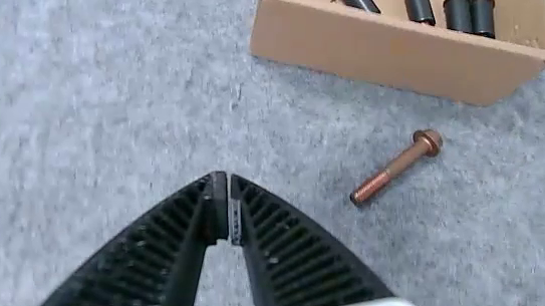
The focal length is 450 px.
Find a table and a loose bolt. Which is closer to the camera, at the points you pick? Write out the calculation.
Table: at (88, 22), depth ≈ 31.1 cm
Loose bolt: at (397, 167), depth ≈ 27.0 cm
Compare the depths: 27.0 < 31.1
Closer to the camera: loose bolt
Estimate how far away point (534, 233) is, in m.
0.27
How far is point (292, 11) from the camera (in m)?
0.26
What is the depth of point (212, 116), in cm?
28.5
